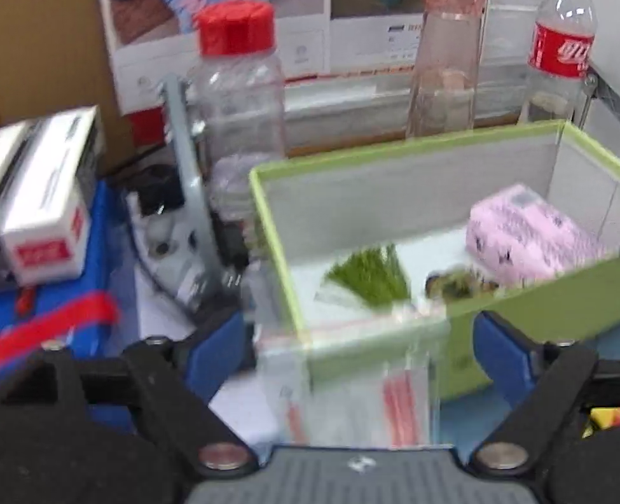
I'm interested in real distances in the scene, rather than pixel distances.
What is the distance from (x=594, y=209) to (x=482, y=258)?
0.11m

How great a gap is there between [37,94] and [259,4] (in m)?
0.24

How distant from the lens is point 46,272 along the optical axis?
0.25 meters

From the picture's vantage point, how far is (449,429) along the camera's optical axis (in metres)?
0.28

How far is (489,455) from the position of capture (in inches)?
2.40

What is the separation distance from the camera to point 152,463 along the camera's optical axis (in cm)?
6.0

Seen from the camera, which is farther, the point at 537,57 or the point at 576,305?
the point at 537,57

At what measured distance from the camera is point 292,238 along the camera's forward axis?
0.36 metres

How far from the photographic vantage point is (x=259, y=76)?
1.031 ft

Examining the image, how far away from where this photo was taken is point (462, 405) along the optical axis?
28.8 cm

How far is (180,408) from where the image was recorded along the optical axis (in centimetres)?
7.7

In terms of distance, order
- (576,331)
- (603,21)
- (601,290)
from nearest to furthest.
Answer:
(601,290)
(576,331)
(603,21)

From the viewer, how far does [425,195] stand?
0.37 meters

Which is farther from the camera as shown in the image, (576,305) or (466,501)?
(576,305)

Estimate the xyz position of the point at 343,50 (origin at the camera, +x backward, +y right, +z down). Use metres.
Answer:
(-0.442, 0.031, -0.199)

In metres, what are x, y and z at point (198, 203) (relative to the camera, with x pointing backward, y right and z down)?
(-0.282, -0.068, -0.028)

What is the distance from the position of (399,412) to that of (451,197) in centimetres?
21.5

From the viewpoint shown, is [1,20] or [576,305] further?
[1,20]

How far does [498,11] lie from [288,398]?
0.50 meters

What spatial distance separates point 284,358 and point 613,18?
51.3 centimetres

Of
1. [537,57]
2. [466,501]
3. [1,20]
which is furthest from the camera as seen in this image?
[537,57]

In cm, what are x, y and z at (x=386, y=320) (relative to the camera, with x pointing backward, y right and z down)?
(-21.6, 3.5, 3.2)

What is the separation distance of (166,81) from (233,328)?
27.0cm
